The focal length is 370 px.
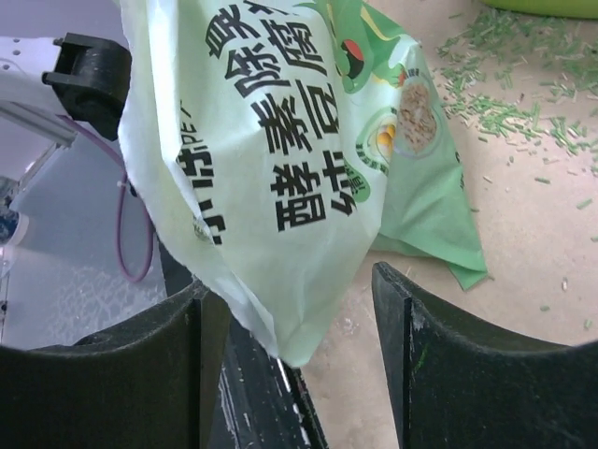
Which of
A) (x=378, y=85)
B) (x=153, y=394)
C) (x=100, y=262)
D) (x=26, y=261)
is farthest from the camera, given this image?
(x=26, y=261)

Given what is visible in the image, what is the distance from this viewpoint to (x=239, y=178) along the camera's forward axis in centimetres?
11.7

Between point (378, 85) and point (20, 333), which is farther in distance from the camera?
point (20, 333)

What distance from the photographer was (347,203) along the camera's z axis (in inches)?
5.74

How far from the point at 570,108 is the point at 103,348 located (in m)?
0.285

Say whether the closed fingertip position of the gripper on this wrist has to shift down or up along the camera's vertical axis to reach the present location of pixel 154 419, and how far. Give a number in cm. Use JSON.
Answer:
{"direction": "down", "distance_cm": 2.1}

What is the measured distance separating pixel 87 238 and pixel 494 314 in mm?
554

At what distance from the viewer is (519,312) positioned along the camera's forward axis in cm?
21.6

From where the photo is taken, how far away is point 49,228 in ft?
2.118

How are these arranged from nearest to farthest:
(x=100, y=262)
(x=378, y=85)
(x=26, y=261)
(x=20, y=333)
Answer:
(x=378, y=85) → (x=100, y=262) → (x=20, y=333) → (x=26, y=261)

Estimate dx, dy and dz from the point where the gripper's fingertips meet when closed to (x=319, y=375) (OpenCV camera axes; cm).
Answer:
(1.2, 9.5, 12.8)

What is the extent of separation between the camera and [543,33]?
0.259m

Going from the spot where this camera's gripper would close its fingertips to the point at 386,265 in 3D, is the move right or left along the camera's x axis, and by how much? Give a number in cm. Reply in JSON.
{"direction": "right", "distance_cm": 3.2}

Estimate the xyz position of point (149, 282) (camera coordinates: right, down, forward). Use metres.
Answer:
(-0.180, 0.062, 0.423)

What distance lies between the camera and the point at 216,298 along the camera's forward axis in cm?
11.7

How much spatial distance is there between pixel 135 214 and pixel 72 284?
158mm

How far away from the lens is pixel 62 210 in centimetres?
63.8

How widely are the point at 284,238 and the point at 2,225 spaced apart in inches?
30.57

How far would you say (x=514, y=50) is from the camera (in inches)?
10.52

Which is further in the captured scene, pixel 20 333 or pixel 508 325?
pixel 20 333

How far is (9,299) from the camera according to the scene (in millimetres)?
650

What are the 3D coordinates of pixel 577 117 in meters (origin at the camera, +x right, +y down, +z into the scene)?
(0.173, -0.071, 0.230)

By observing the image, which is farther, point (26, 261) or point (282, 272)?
point (26, 261)

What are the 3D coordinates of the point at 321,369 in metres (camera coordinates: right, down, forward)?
(0.013, 0.106, 0.278)

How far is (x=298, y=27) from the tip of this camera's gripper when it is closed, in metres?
0.104

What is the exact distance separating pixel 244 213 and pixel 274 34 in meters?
0.079

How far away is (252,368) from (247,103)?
24.5 centimetres
